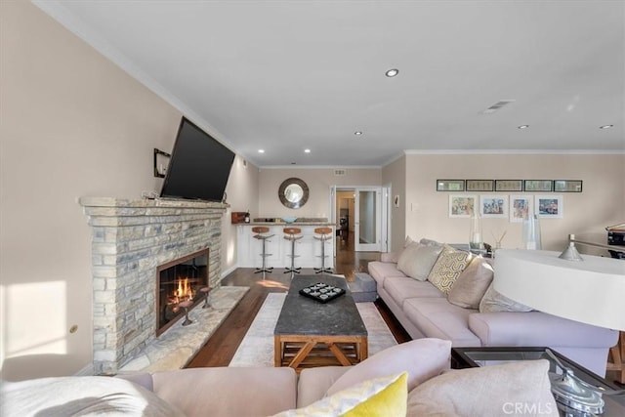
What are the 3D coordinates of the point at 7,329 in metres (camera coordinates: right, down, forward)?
(-1.68, 0.67, 1.36)

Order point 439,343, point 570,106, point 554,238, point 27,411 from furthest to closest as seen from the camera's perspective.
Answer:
1. point 554,238
2. point 570,106
3. point 439,343
4. point 27,411

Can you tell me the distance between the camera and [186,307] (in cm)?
263

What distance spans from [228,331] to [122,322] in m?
1.00

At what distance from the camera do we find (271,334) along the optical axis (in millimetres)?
2582

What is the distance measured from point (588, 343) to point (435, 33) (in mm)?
2269

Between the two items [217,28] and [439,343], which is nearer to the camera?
[439,343]

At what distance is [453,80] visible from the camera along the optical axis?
2.33 m

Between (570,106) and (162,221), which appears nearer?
(162,221)

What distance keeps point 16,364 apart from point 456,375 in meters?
2.25

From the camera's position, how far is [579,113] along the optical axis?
10.2 ft

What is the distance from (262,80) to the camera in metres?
2.34

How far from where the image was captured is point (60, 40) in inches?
63.5

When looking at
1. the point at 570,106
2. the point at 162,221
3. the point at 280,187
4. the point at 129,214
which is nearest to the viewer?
the point at 129,214

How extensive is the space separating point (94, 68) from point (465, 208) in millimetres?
5889

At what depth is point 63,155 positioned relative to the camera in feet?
5.41

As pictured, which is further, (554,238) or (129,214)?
(554,238)

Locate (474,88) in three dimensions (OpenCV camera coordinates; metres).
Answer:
(1.62, -1.20, 2.47)

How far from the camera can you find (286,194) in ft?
23.4

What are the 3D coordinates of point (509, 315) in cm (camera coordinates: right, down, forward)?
(131, 72, 165)

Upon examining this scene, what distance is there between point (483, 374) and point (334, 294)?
1607 millimetres

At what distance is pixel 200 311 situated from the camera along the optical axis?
3.03 meters

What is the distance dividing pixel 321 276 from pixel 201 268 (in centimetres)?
170
